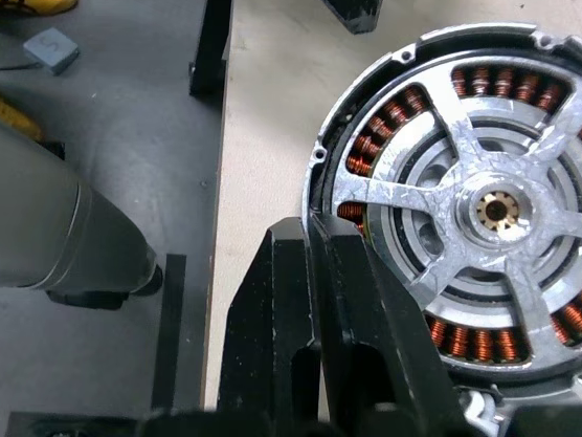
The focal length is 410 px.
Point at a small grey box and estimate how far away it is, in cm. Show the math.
Pixel: (52, 47)
Endpoints: (34, 36), (71, 63)
Span in pixels = √((71 - 34)² + (63 - 36)²) = 46 px
True span ≈ 8.8 cm
Distance = focal length × true span / span in pixels = 410 × 8.8 / 46 = 78.4 cm
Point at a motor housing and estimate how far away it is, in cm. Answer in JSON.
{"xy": [373, 150], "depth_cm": 11.0}
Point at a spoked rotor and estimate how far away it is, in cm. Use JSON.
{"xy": [499, 212], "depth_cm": 10.0}
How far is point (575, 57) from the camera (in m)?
0.10
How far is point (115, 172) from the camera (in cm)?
79.5
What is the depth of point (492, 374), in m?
0.10
